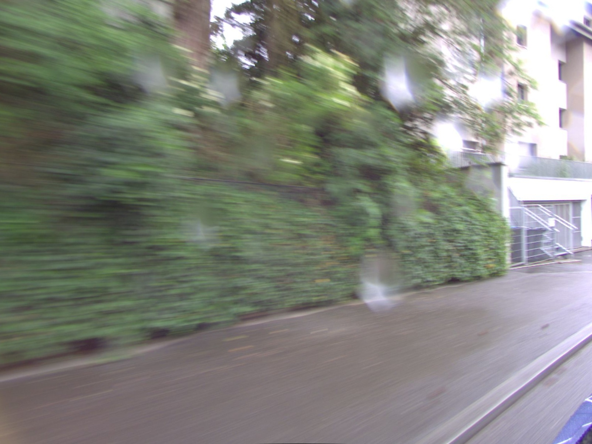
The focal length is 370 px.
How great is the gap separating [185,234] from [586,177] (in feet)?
66.7

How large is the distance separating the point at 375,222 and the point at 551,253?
9.48m

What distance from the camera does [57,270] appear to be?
324 centimetres

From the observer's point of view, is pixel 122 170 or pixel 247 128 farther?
pixel 247 128

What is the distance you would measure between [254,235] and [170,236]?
1.12 meters

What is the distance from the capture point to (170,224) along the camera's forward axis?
13.1 feet

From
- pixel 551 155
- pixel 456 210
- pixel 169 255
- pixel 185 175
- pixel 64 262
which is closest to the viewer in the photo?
pixel 64 262

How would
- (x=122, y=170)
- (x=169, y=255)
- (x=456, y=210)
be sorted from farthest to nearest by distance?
(x=456, y=210) → (x=169, y=255) → (x=122, y=170)

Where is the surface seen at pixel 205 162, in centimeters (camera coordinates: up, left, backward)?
(93, 148, -600)

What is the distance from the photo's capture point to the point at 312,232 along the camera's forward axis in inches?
211

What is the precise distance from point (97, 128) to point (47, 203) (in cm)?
79

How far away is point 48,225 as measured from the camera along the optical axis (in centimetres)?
326

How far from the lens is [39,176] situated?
3491 mm

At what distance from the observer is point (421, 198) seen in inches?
297

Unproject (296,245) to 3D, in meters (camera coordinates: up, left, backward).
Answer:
(-0.31, -0.01, -5.16)

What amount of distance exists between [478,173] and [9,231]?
9521mm

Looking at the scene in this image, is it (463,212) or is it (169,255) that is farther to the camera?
(463,212)

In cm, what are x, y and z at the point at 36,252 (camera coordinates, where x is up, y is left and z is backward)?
(-25, 229, -329)

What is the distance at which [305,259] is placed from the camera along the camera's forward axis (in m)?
5.19

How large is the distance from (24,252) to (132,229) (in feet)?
2.83

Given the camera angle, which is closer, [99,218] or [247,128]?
[99,218]

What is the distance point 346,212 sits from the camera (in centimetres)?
593

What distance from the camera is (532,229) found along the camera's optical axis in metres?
10.9
